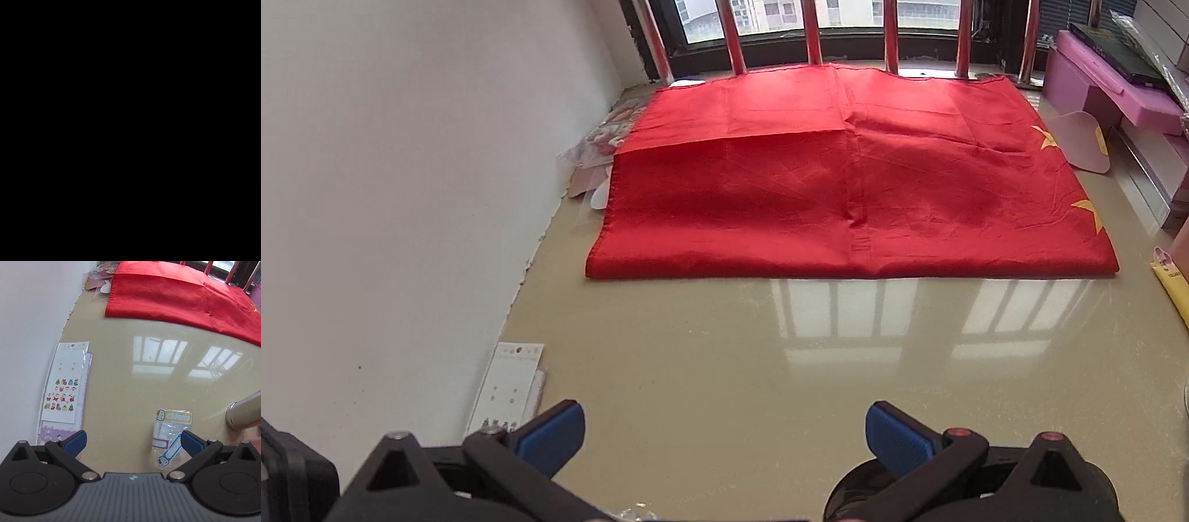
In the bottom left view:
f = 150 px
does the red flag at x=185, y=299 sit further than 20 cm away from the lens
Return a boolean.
true
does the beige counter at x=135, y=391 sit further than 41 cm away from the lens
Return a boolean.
false
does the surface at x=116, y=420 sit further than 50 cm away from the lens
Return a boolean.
false
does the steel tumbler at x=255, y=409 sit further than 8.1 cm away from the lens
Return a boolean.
true
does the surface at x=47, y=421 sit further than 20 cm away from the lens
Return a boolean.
true
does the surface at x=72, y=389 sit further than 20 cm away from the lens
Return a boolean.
true
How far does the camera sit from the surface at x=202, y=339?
35.2 cm
